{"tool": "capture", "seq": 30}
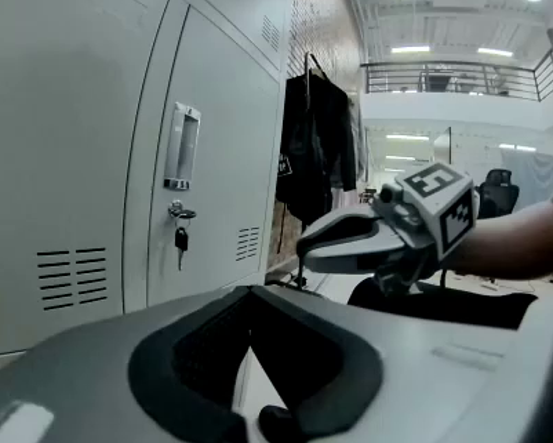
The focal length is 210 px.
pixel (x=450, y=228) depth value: 0.171m
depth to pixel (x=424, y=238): 0.177m
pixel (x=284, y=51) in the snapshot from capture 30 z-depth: 0.372m
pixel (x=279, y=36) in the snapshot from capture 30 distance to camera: 0.341m
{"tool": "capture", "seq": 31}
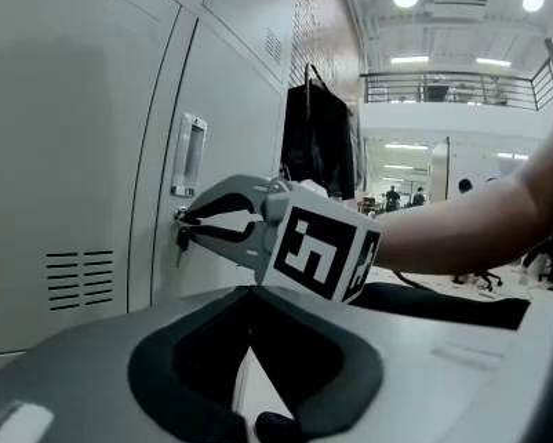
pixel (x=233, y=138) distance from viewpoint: 0.307m
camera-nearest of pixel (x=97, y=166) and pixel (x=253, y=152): Pixel (x=97, y=166)
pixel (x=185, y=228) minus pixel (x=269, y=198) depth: 0.058m
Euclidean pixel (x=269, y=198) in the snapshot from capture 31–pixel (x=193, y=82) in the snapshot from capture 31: 0.189m
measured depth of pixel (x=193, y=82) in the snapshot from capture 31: 0.219m
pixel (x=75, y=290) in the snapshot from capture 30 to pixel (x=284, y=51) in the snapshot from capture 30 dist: 0.549m
